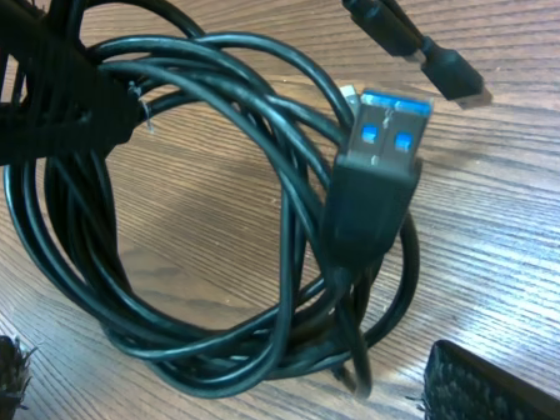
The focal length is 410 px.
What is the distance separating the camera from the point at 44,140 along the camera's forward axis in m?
0.104

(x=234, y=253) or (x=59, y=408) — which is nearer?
(x=234, y=253)

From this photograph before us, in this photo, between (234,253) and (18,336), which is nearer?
(234,253)

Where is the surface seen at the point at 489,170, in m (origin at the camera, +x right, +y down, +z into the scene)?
(0.108, -0.021, 0.225)

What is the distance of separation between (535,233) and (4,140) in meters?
0.223

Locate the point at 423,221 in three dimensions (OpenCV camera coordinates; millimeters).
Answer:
(77, 6, 231)

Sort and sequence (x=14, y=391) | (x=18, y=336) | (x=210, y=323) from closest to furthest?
(x=14, y=391) → (x=210, y=323) → (x=18, y=336)

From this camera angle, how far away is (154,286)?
300mm

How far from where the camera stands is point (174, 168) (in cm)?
32.9

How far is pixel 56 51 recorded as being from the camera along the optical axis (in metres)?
0.095

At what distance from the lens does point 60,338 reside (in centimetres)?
33.0

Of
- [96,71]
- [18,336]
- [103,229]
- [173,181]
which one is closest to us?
[96,71]

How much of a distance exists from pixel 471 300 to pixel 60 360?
0.311 m

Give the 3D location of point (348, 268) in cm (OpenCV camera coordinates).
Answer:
(1.6, 1.4, 10.2)

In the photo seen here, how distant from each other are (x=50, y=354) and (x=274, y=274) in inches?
8.80

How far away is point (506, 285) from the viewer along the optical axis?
0.675 ft

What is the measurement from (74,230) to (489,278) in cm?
19.0

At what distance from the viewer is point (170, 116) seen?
0.351 metres

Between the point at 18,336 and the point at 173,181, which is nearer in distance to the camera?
the point at 173,181

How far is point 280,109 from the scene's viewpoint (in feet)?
0.361

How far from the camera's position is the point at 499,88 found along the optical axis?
0.775ft

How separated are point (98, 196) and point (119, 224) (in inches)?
8.92

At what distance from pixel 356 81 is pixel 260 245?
126 mm
